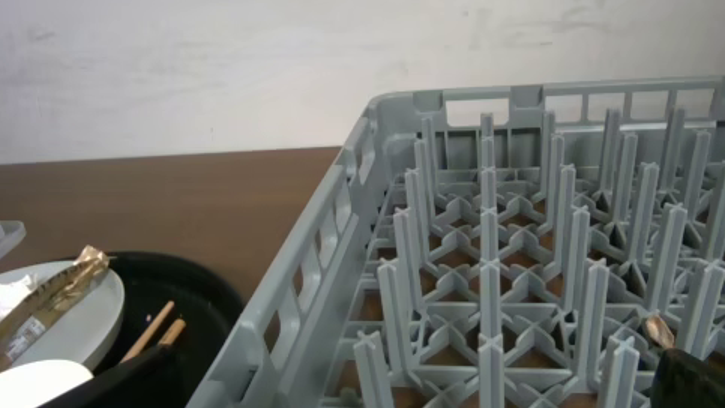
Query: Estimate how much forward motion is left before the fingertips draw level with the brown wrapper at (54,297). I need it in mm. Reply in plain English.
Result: For the fingertips to be even with the brown wrapper at (54,297), the arm must advance 234 millimeters.
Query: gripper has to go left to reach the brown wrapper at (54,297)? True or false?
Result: True
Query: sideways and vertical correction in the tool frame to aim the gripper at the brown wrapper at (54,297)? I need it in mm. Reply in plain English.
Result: To line the gripper up with the brown wrapper at (54,297) in its own frame, it should move 282 millimeters to the left and 158 millimeters down.
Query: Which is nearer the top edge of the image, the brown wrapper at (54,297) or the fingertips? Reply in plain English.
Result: The brown wrapper at (54,297) is nearer the top of the image than the fingertips.
